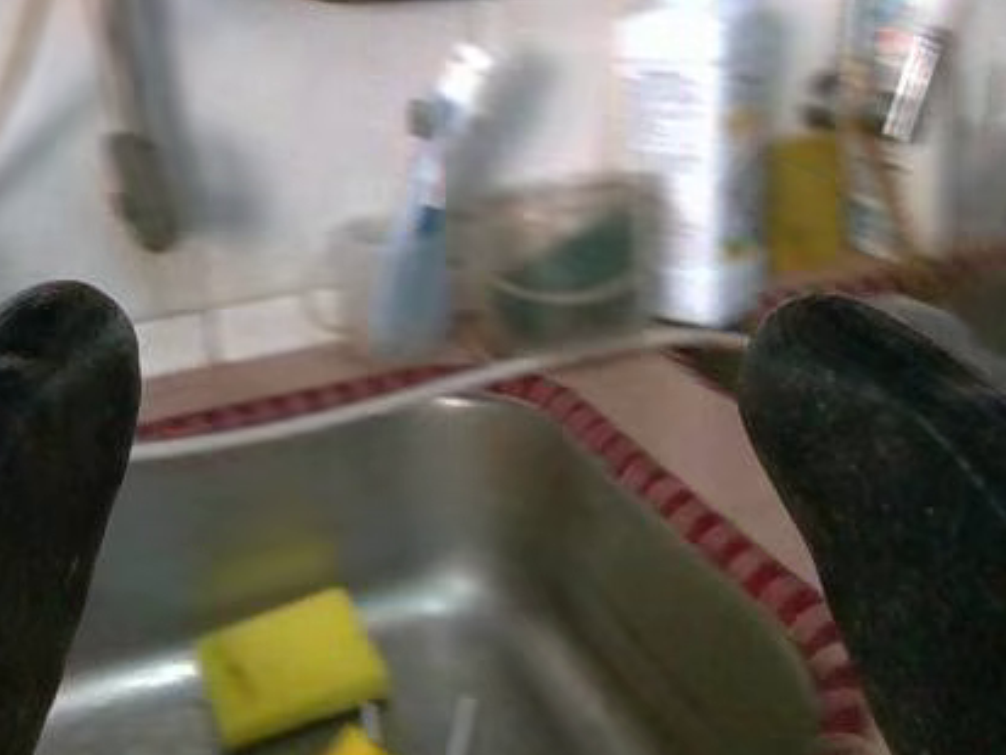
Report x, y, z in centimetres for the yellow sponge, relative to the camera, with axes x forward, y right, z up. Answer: (53.6, -4.2, -22.0)
